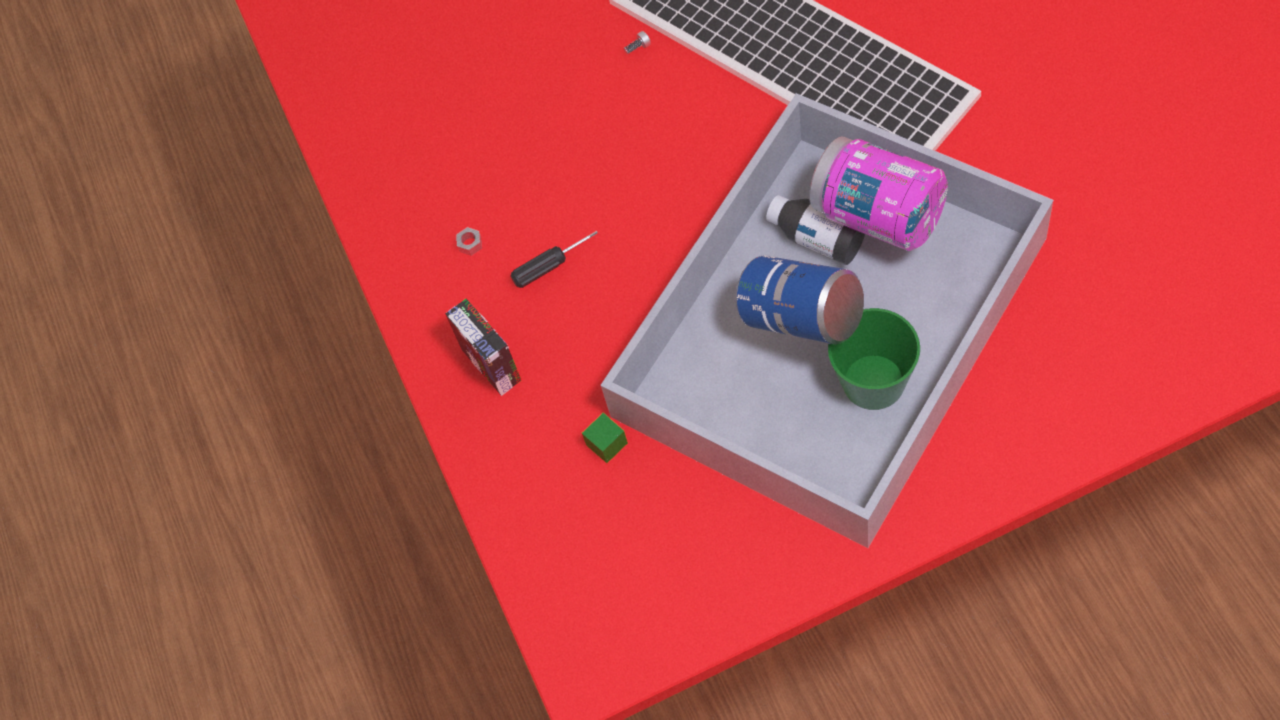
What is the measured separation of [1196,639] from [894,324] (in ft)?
2.986

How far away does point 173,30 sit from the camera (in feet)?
9.940

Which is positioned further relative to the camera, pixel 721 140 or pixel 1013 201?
pixel 721 140

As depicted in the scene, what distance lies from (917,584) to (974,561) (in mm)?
89

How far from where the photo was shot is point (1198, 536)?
236.4 centimetres

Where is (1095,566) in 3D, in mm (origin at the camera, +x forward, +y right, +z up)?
(2361, 645, -292)

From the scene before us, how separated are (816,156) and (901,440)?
0.357m

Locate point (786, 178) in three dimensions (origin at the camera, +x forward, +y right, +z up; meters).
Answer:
(1.841, 0.162, 0.200)

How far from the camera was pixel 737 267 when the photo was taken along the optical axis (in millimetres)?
1796

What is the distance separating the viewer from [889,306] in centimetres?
175.2

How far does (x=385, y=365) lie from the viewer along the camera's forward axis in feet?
8.703

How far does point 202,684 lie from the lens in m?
2.441

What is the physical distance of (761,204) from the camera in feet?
6.001

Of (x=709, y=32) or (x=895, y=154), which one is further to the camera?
(x=709, y=32)

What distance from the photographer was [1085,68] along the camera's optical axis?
6.114 feet

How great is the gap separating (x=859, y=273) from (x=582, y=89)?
1.332 feet

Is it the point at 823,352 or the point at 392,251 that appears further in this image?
the point at 392,251
